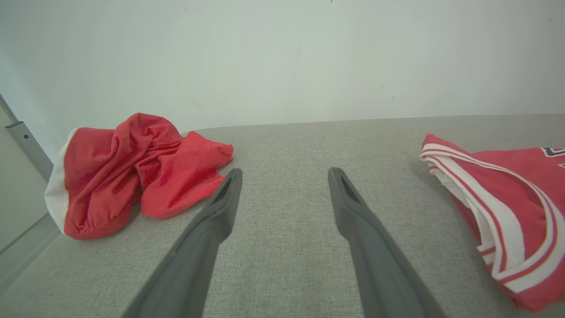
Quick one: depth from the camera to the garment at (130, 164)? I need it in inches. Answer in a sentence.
Seen from the camera, the garment at (130, 164) lies at a depth of 10 inches.
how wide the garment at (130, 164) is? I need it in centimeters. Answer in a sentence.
The physical width of the garment at (130, 164) comes out to 12 centimeters.
